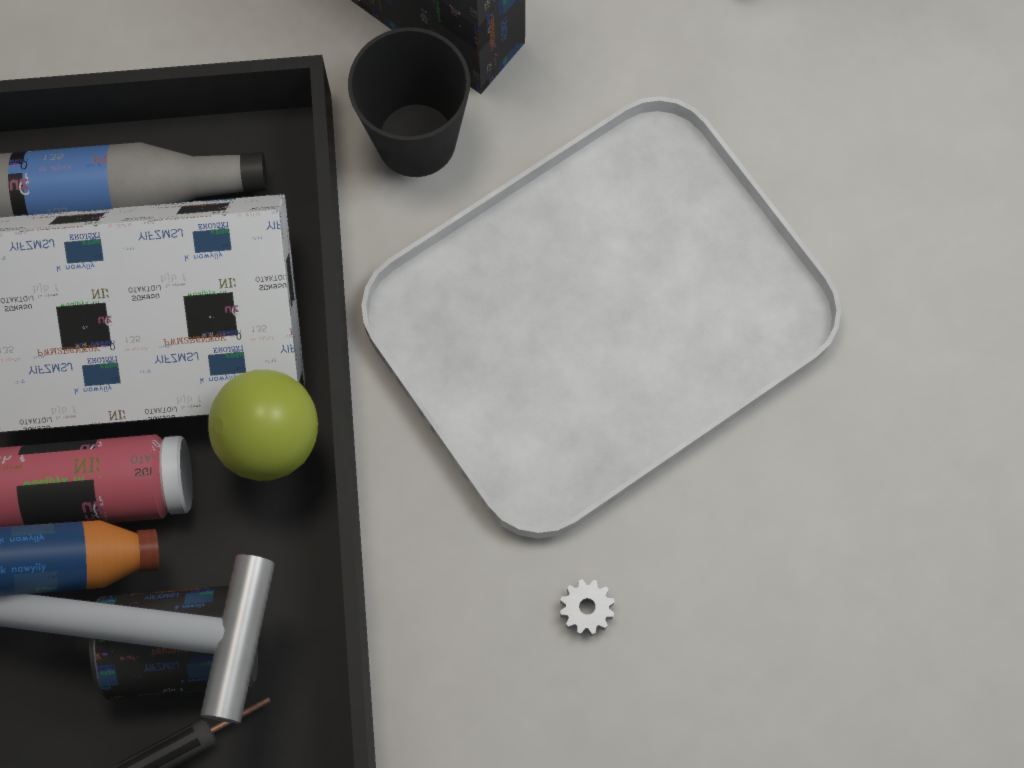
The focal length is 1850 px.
Can you tell how far the bottle seen at x=72, y=556 is from the camera?
From where the picture was taken, the bottle seen at x=72, y=556 is about 1.30 m away.
Say whether the hammer seen at x=169, y=630 sits closer to the lens than the cup seen at x=410, y=98 does.
Yes
So how far away from us is the spot at x=157, y=382 in this picture?
From the look of it, the spot at x=157, y=382 is 1.36 m from the camera.
Distance from the hammer seen at x=169, y=630 to the cup seen at x=410, y=98?
The hammer seen at x=169, y=630 lies at a distance from the cup seen at x=410, y=98 of about 0.48 m.
how far away is the spot at x=477, y=259 from the camera in this shot
From the look of it, the spot at x=477, y=259 is 1.45 m from the camera.
